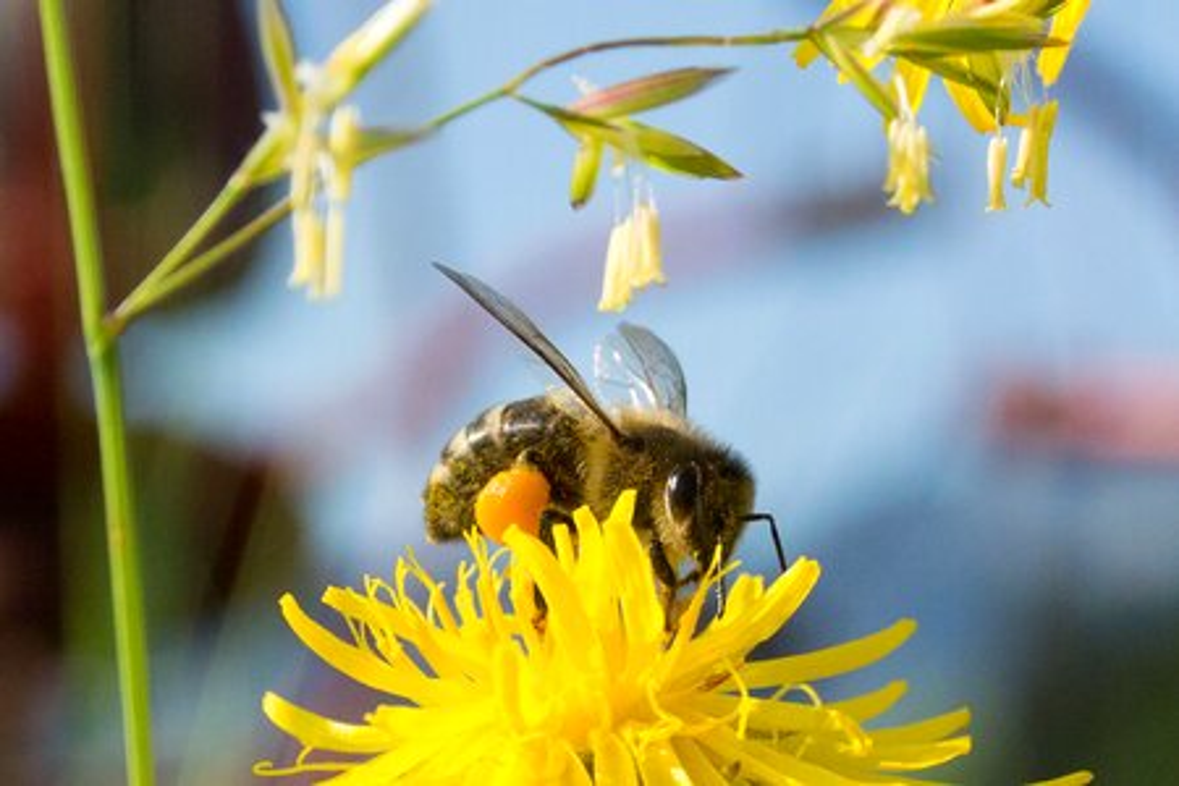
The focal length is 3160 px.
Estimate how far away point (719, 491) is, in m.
0.12
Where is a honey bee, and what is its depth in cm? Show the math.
Position in the image: (596, 454)
Edge pixels: (472, 420), (771, 517)
Size in pixels = sqrt((771 - 472)^2 + (517 - 420)^2) = 314 px
Real size: about 1.2 cm
Distance from the camera = focal length * real size / size in pixels = 3160 * 1.2 / 314 = 12.1 cm
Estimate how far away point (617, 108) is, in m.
0.09
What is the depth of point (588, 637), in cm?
10.7
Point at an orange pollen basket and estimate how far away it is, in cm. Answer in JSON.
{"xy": [512, 501], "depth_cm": 11.6}
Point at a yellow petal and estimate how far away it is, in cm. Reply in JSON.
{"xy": [829, 658], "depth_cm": 11.0}
